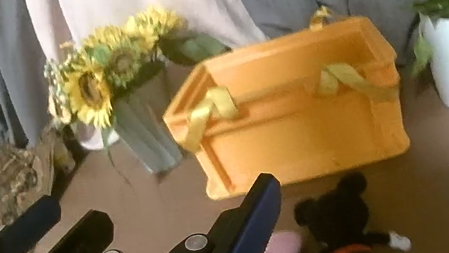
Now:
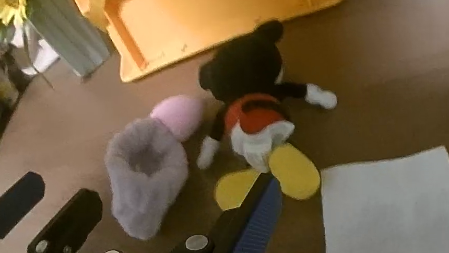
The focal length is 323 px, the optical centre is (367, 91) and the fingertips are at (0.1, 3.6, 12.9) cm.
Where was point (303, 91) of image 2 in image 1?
[387, 239]
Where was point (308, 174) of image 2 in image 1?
out of view
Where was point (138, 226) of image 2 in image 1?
out of view
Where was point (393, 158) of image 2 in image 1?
out of view
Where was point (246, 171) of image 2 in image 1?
out of view
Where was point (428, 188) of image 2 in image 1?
out of view
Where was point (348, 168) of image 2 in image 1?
out of view
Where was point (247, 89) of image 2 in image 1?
[346, 237]
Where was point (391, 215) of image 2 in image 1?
out of view
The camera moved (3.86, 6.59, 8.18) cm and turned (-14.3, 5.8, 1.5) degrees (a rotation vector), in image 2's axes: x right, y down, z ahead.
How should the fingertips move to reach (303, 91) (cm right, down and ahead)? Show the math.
In image 1: (387, 239)
Lens distortion: too large to triangulate
Depth ≈ 22.9 cm
Right of the camera = (x - centre x) × depth / focal length = (303 - 367) × 22.9 / 323 = -4.5 cm
Down from the camera = (y - centre y) × depth / focal length = (91 - 91) × 22.9 / 323 = 0.0 cm
Offset = (right, down, depth) - fingertips = (-4.5, 0.0, 22.9) - (0.1, 3.6, 12.9) = (-4.6, -3.6, 10.0) cm
If I closed now, would that point be between the fingertips? no
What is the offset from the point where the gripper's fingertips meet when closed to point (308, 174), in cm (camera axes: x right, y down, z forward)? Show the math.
In image 1: out of view, so can't triangulate
Depth ≈ 18.5 cm
Right of the camera ≈ -3.5 cm
Down from the camera ≈ 4.9 cm
Offset = (right, down, depth) - fingertips = (-3.5, 4.9, 18.5) - (0.1, 3.6, 12.9) = (-3.6, 1.3, 5.6) cm
If I closed now, would that point be between the fingertips? no
